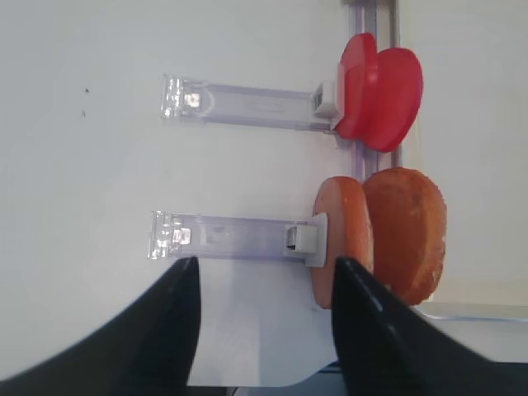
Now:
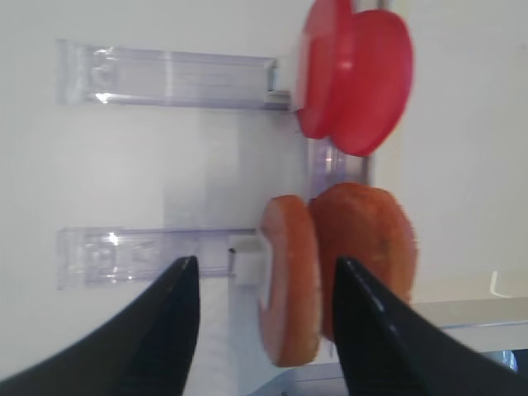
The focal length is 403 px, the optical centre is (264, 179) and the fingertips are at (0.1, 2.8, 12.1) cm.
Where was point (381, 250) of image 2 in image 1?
[415, 205]
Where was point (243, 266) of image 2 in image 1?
[302, 237]
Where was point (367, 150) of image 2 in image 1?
[394, 143]
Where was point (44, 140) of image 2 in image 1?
[148, 144]
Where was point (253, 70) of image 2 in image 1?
[301, 101]
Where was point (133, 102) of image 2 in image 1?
[214, 120]
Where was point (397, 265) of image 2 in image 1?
[430, 213]
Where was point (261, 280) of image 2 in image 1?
[317, 248]
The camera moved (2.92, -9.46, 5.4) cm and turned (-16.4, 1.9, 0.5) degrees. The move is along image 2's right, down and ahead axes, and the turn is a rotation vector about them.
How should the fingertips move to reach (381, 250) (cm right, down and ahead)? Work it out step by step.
Same point in image 1: (415, 205)
Lens distortion: small
Without the rotation = (415, 205) rotated by (16.4, -1.9, -0.5) degrees = (403, 87)
Parallax in y = 87 - 250 = -163 px
Pixels from centre = 87 - 179 = -92 px
Depth = (focal length × move down - pixels from centre × move ahead) / parallax = (403 × (-9.46) - (-92) × 5.4) / (-163) = (-3812.38 - (-496.8)) / (-163) = -3315.58 / (-163) = 20.3 cm
Right of the camera = (x - centre x) × depth / focal length = (381 - 264) × 20.3 / 403 = 5.9 cm
Down from the camera = (y - centre y) × depth / focal length = (250 - 179) × 20.3 / 403 = 3.6 cm
Offset = (right, down, depth) - fingertips = (5.9, 3.6, 20.3) - (0.1, 2.8, 12.1) = (5.8, 0.8, 8.2) cm
Would the fingertips close on that exact spot? no
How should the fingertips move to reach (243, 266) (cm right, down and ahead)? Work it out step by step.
Same point in image 1: (302, 237)
Lens distortion: small
Without the rotation = (302, 237) rotated by (16.4, -1.9, -0.5) degrees = (288, 121)
Parallax in y = 121 - 266 = -145 px
Pixels from centre = 121 - 179 = -58 px
Depth = (focal length × move down - pixels from centre × move ahead) / parallax = (403 × (-9.46) - (-58) × 5.4) / (-145) = (-3812.38 - (-313.2)) / (-145) = -3499.18 / (-145) = 24.1 cm
Right of the camera = (x - centre x) × depth / focal length = (243 - 264) × 24.1 / 403 = -1.3 cm
Down from the camera = (y - centre y) × depth / focal length = (266 - 179) × 24.1 / 403 = 5.2 cm
Offset = (right, down, depth) - fingertips = (-1.3, 5.2, 24.1) - (0.1, 2.8, 12.1) = (-1.4, 2.4, 12.0) cm
Would the fingertips close on that exact spot? no
